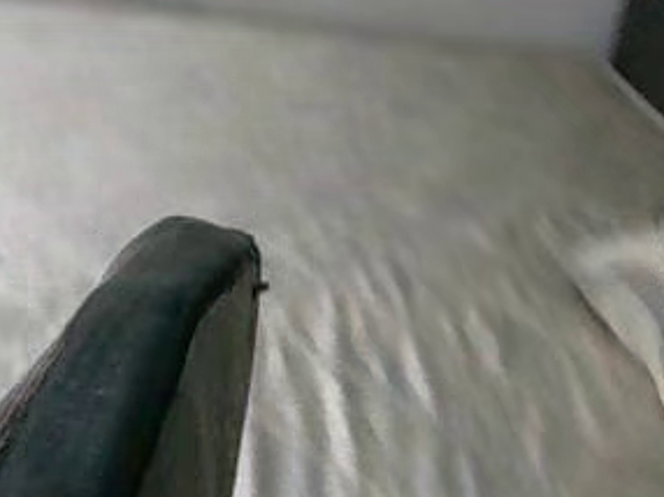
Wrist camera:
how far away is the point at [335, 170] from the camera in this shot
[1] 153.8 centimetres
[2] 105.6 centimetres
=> 2
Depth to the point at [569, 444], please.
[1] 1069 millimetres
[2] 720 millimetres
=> 2
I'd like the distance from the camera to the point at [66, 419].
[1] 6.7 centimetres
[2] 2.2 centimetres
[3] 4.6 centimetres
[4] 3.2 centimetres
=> 1
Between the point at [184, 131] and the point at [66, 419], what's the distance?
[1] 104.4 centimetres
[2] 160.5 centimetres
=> 1
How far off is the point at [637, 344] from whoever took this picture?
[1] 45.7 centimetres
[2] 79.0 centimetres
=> 2
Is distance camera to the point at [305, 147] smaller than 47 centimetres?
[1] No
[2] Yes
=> 1
